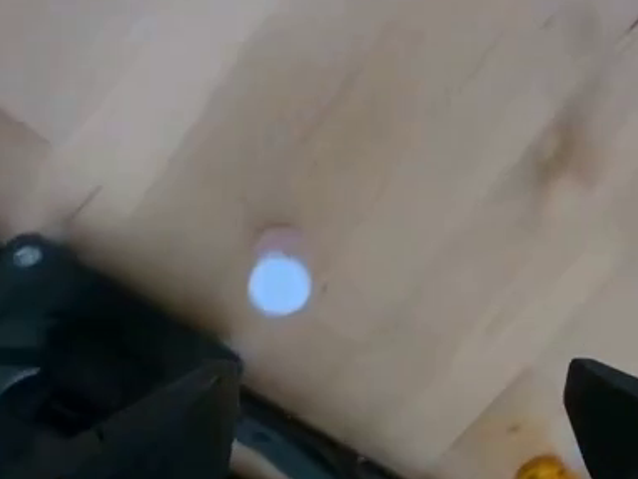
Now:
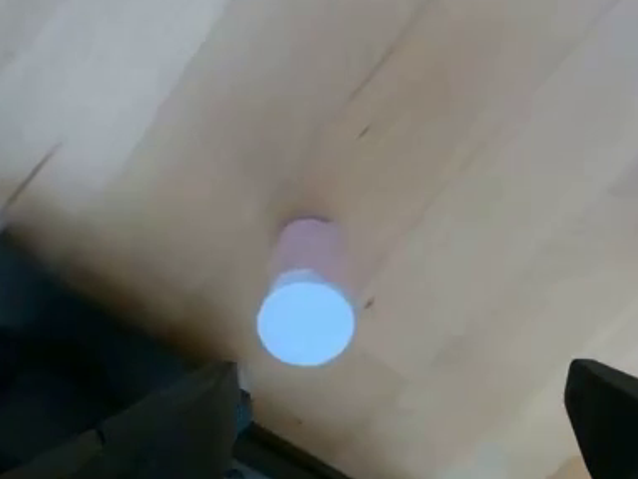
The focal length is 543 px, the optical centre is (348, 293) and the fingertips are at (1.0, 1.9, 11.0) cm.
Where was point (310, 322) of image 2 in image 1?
[283, 303]
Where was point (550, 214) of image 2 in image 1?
[445, 218]
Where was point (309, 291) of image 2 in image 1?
[281, 279]
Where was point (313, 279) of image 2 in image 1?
[283, 270]
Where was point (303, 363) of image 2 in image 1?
[279, 333]
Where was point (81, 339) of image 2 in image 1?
[119, 316]
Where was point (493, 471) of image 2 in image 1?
[432, 417]
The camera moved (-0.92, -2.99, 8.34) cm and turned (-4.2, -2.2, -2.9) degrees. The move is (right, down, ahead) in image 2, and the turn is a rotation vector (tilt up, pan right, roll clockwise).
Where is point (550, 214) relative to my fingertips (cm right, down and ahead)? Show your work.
Match in image 1: (445, 218)
Lens distortion: small
Without the rotation = (445, 218) rotated by (4.2, 2.2, 2.9) degrees = (473, 182)
Parallax in x = 473 - 550 = -77 px
Pixels from centre = 473 - 348 = 125 px
Depth = (focal length * move right - pixels from centre * move ahead) / parallax = (543 * (-0.92) - 125 * 8.34) / (-77) = (-499.56 - 1042.5) / (-77) = -1542.06 / (-77) = 20.0 cm
Right of the camera = (x - centre x) * depth / focal length = (550 - 348) * 20.0 / 543 = 7.4 cm
Down from the camera = (y - centre y) * depth / focal length = (214 - 293) * 20.0 / 543 = -2.9 cm
Offset = (right, down, depth) - fingertips = (7.4, -2.9, 20.0) - (1.0, 1.9, 11.0) = (6.4, -4.8, 9.0) cm
Would the fingertips close on that exact spot? no
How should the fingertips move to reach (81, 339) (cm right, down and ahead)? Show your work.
Match in image 1: (119, 316)
Lens distortion: small
Without the rotation = (119, 316) rotated by (4.2, 2.2, 2.9) degrees = (143, 265)
Parallax in y = 265 - 339 = -74 px
Pixels from centre = 265 - 293 = -28 px
Depth = (focal length * move down - pixels from centre * move ahead) / parallax = (543 * (-2.99) - (-28) * 8.34) / (-74) = (-1623.57 - (-233.52)) / (-74) = -1390.05 / (-74) = 18.8 cm
Right of the camera = (x - centre x) * depth / focal length = (81 - 348) * 18.8 / 543 = -9.2 cm
Down from the camera = (y - centre y) * depth / focal length = (339 - 293) * 18.8 / 543 = 1.6 cm
Offset = (right, down, depth) - fingertips = (-9.2, 1.6, 18.8) - (1.0, 1.9, 11.0) = (-10.2, -0.3, 7.8) cm
Would the fingertips close on that exact spot? no
